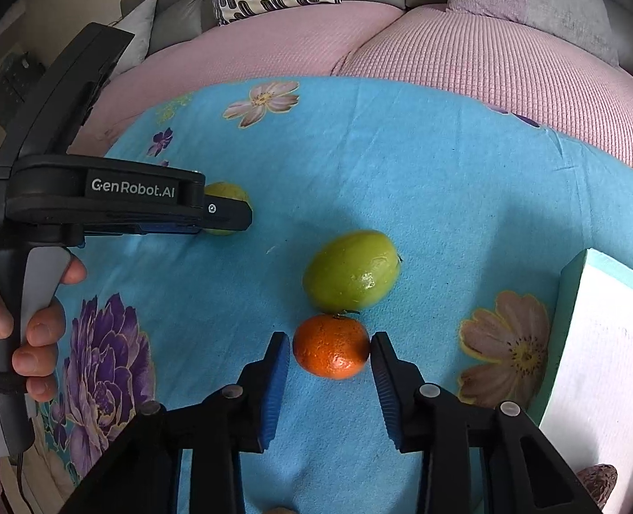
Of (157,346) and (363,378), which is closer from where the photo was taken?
(363,378)

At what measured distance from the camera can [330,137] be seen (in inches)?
8.14

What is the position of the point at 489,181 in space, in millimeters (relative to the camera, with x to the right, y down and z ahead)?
(117, -53, 157)

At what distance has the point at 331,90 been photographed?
0.779 feet

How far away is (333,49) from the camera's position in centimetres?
35.8

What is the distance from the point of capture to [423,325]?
132 millimetres

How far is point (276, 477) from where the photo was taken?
4.37 inches

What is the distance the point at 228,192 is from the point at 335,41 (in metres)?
0.389

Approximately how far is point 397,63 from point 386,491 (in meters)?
0.405

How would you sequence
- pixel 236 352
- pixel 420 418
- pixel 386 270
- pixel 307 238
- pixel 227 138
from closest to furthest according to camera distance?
pixel 420 418 → pixel 386 270 → pixel 236 352 → pixel 307 238 → pixel 227 138

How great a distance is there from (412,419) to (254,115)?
11.07 inches

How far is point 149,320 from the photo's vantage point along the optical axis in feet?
0.569

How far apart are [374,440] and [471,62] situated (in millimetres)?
384

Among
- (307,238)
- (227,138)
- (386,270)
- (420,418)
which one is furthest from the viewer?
(227,138)

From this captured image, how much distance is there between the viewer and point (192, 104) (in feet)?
0.994

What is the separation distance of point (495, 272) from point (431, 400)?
0.099 meters

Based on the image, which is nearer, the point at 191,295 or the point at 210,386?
the point at 210,386

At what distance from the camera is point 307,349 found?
0.117 metres

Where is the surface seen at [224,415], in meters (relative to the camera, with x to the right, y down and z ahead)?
(-0.027, 0.045, 0.067)

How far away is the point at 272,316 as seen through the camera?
0.155 meters

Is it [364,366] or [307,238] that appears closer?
[364,366]

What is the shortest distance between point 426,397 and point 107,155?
1.626 feet

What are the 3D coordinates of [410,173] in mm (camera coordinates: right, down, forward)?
(64, -58, 174)
